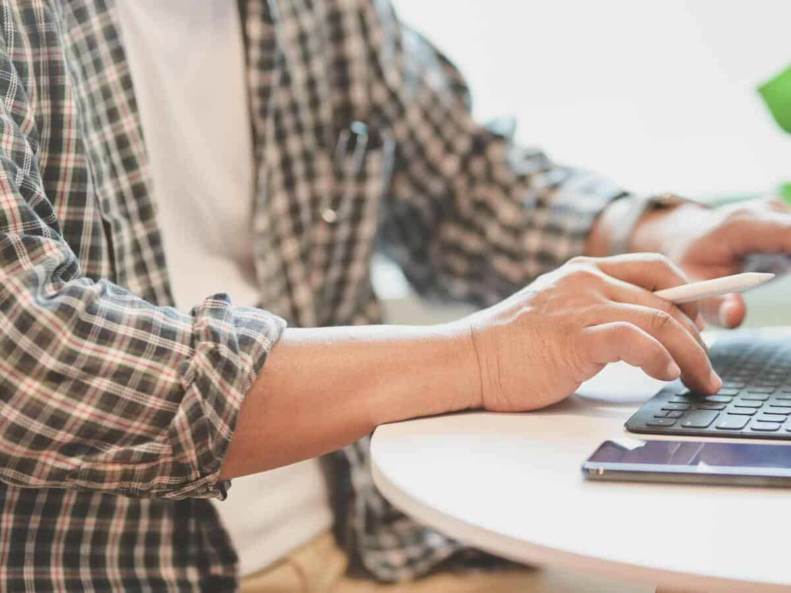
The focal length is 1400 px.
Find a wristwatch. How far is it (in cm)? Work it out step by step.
Location: (637, 215)
Edge pixels: (610, 241), (675, 194)
Size in the image = sqrt((675 - 610)^2 + (241 - 194)^2) = 80 px
Real size: about 6.1 cm
Depth = focal length * real size / size in the image = 1400 * 6.1 / 80 = 106.8 cm
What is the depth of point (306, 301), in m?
1.08
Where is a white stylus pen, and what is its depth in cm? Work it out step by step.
Location: (714, 286)
Edge pixels: (657, 296), (772, 275)
Size in the image = sqrt((772 - 657)^2 + (296 - 275)^2) = 117 px
Real size: about 6.6 cm
Depth = focal length * real size / size in the image = 1400 * 6.6 / 117 = 79.0 cm
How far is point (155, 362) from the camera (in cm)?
74.3
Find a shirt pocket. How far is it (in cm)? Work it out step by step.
Location: (349, 219)
Edge pixels: (333, 321), (365, 124)
Size in the image = sqrt((365 - 333)^2 + (321 - 124)^2) = 200 px
Real size: about 16.3 cm
Depth = focal length * real size / size in the image = 1400 * 16.3 / 200 = 114.1 cm
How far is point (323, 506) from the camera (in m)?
1.07
